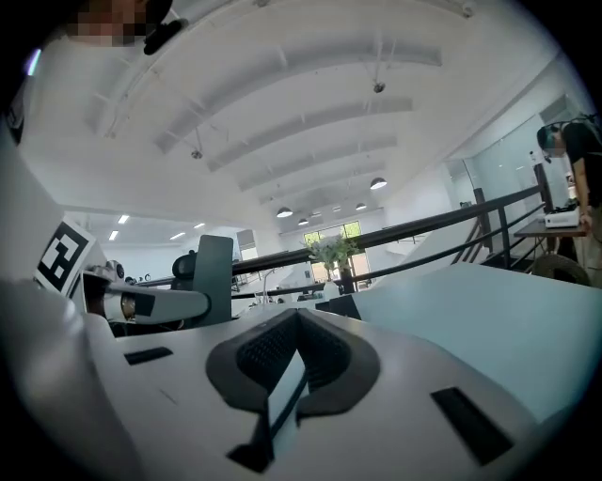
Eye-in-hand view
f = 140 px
Would you say pixel x=176, y=273 or pixel x=363, y=220 is farther from the camera?
A. pixel x=176, y=273 B. pixel x=363, y=220
Answer: B.
the depth at pixel x=272, y=180?
A. 15.7 feet B. 9.9 feet
Answer: A.
depth of pixel x=384, y=169
A. 69.9 feet B. 33.7 feet C. 16.2 feet
Answer: C.
Along the optical axis, what's the offset from pixel x=309, y=134 to pixel x=251, y=211?
A. 8.7 feet B. 4.7 feet
Answer: A.
What's the camera depth reading for pixel x=306, y=131?
A. 20.0 feet B. 9.8 feet C. 83.5 feet D. 40.9 feet
Answer: B.
